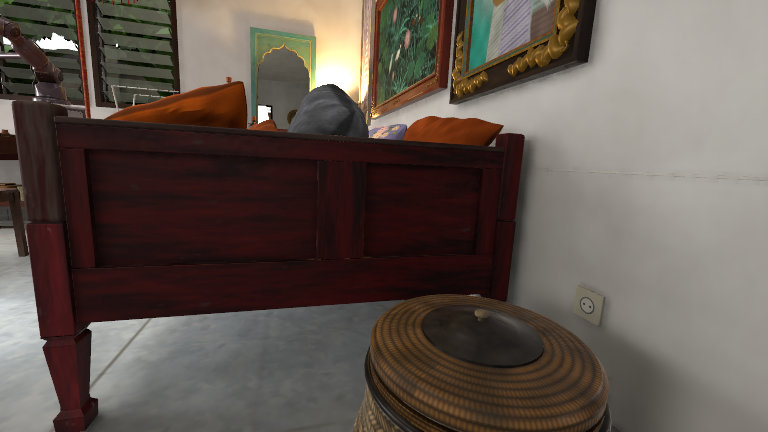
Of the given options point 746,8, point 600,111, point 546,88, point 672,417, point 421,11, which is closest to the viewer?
point 746,8

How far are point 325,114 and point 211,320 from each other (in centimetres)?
110.0

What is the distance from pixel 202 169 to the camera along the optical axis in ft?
2.79

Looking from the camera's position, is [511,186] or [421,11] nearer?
[511,186]

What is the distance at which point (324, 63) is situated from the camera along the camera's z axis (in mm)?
3738

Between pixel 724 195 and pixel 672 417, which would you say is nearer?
pixel 724 195

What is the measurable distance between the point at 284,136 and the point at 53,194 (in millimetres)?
537

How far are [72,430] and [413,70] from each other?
2204mm

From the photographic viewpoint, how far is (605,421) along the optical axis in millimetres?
509

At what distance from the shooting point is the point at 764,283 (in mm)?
558

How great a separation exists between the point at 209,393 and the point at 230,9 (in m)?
3.77

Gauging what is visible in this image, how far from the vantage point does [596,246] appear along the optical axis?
0.86 m

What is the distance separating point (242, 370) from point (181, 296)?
1.368 ft

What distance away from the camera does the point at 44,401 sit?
95.0 centimetres

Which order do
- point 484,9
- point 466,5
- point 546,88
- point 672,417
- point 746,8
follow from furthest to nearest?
point 466,5, point 484,9, point 546,88, point 672,417, point 746,8

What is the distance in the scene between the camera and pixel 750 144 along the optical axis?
22.66 inches

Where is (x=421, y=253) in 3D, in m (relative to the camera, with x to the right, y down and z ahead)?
(0.123, 0.123, 1.064)

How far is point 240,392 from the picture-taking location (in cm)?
102.5

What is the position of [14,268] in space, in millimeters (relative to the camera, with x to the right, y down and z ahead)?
(-2233, 317, 1961)

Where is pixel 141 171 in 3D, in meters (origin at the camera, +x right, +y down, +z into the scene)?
(-0.608, -0.112, 0.813)

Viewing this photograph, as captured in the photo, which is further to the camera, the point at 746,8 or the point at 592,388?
the point at 746,8

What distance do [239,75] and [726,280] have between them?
4.01 meters

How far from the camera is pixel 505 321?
63.9cm
